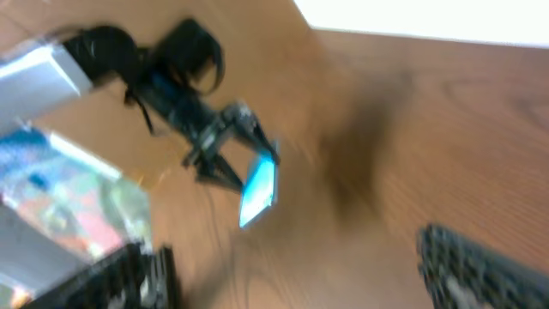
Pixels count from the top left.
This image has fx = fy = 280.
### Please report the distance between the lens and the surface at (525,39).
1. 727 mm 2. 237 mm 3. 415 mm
3. 415 mm

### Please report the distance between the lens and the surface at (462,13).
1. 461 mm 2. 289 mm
1. 461 mm

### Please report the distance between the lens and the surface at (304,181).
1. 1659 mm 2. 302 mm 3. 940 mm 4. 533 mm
4. 533 mm

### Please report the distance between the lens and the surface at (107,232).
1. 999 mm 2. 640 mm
1. 999 mm

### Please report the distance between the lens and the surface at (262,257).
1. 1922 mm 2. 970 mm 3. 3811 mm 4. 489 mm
4. 489 mm

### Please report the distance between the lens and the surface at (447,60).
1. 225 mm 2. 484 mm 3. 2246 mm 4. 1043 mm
2. 484 mm

